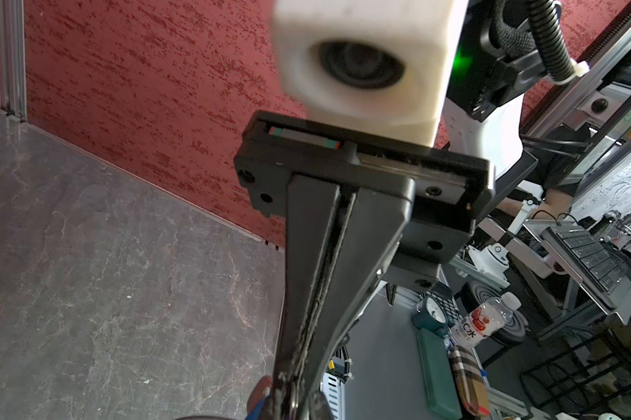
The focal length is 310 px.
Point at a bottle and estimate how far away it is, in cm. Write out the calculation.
Position in the image: (493, 313)
Opposite edges: (454, 340), (517, 298)
Size in the image = sqrt((517 - 454)^2 + (340 - 298)^2) = 76 px
Real size: about 18.0 cm
Distance from the camera = focal length * real size / size in the image = 310 * 18.0 / 76 = 73.4 cm
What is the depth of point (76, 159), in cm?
67.0
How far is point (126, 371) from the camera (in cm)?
44.2
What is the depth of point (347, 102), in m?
0.07
